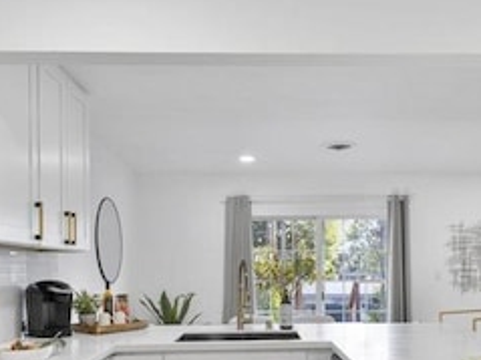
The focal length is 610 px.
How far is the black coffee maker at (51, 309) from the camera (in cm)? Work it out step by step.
Endpoints: (48, 279), (48, 338)
Physical size ≈ 30.7 cm
Apparent size = 338 - 279 = 59 px
Distance from the camera = focal length × physical size / apparent size = 610 × 30.7 / 59 = 317.4 cm
